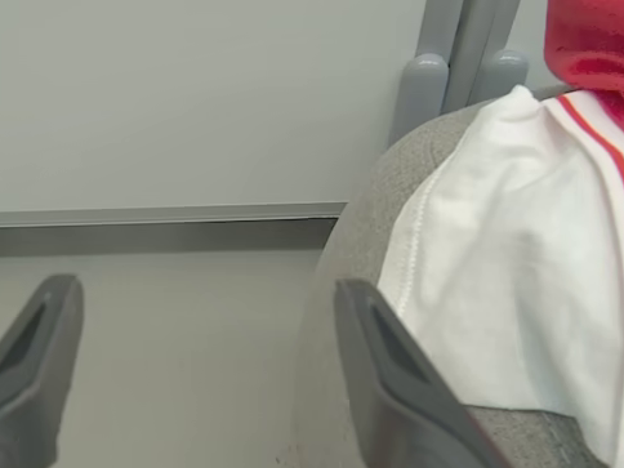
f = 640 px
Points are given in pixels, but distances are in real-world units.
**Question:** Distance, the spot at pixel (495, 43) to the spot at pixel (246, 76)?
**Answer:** approximately 22.0 centimeters

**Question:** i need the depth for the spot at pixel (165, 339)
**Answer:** approximately 63.7 centimeters

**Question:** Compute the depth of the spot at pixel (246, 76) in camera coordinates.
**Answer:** approximately 58.8 centimeters

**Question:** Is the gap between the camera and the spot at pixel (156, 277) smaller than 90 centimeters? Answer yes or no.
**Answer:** yes

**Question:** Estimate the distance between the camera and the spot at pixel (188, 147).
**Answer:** approximately 62.3 centimeters

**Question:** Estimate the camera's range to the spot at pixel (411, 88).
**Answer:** approximately 61.0 centimeters

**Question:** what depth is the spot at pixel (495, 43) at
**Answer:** approximately 60.8 centimeters

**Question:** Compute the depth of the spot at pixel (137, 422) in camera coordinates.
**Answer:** approximately 55.5 centimeters

